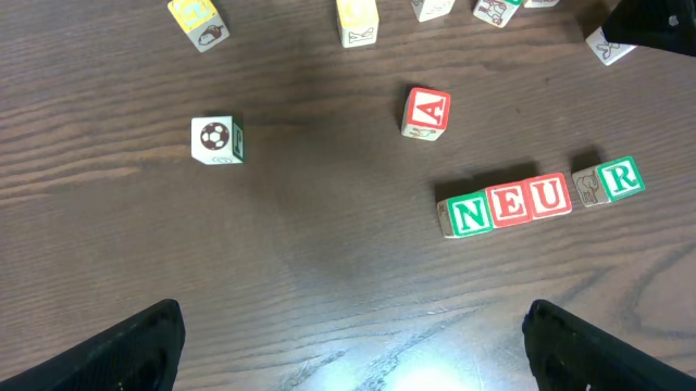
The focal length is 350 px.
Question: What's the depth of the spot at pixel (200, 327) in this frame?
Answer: ~0.270 meters

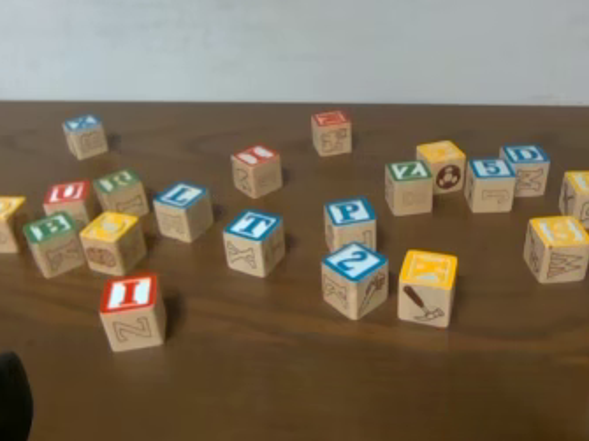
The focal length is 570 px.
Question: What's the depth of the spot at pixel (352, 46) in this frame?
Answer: ~0.588 meters

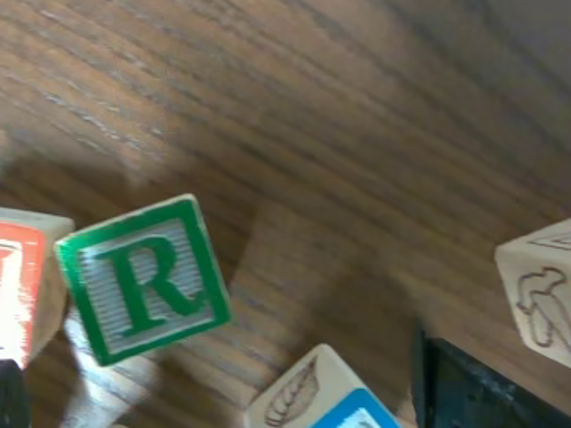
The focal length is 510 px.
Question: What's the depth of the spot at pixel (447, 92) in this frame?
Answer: ~0.146 meters

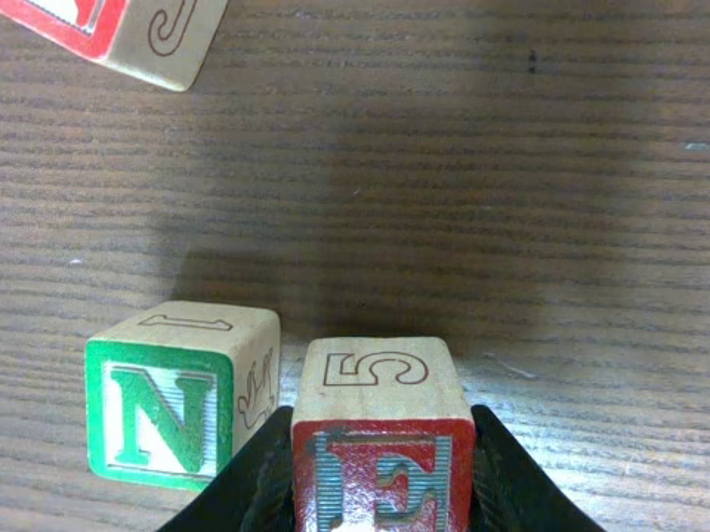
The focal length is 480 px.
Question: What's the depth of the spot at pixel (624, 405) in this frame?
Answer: ~0.109 meters

